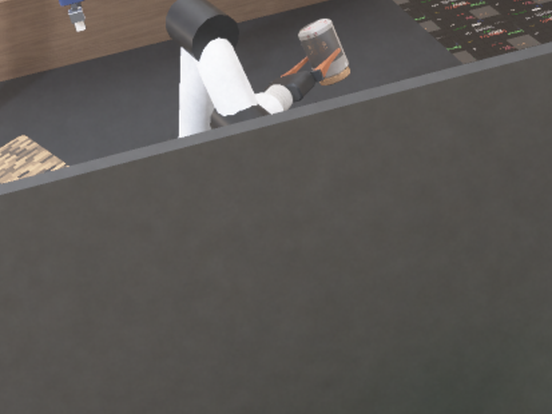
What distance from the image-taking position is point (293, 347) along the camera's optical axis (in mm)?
1126

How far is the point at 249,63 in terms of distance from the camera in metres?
1.850

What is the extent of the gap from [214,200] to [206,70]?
1.231ft

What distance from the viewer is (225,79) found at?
1112 millimetres

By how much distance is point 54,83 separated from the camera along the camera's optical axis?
1837 mm

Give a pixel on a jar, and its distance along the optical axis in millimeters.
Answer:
(322, 48), 1328 millimeters

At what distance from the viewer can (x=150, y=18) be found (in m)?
1.901

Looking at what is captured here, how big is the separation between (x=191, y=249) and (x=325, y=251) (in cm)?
21.0

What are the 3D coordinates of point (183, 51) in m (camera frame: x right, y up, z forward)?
(-0.167, 0.284, 1.151)

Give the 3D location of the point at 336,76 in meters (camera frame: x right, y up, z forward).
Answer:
(0.123, 0.270, 1.359)

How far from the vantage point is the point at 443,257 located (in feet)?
3.543

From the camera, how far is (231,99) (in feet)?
3.651

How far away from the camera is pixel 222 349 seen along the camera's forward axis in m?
1.063
